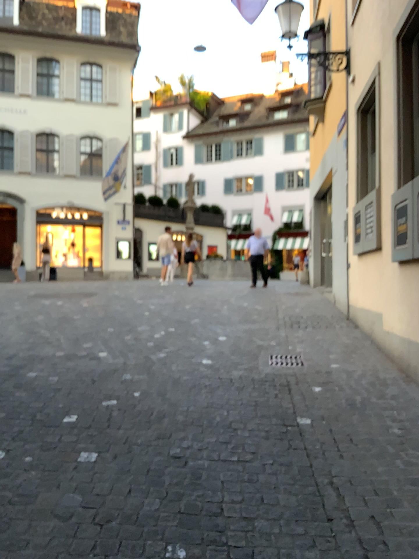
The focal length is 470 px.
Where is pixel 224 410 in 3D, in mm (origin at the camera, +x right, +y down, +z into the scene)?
(122, 1037, 3559)

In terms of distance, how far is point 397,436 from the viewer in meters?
3.14

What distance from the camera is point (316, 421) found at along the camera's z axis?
342 centimetres

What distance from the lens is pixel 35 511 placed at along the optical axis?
88.3 inches

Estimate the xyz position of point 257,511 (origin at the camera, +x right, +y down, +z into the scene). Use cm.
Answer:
(24, 117, 231)

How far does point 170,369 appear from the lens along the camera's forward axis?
448cm

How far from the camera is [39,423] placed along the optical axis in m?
3.19

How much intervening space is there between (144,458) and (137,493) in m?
0.36

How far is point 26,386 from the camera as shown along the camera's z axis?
153 inches

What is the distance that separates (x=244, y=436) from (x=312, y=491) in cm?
70

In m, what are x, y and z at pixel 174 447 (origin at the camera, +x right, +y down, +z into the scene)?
(-0.21, 1.08, 2.92)

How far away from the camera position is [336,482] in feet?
8.48

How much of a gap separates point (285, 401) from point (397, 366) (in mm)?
1530

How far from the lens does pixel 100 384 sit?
13.1ft

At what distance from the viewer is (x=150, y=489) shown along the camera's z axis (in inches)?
96.5
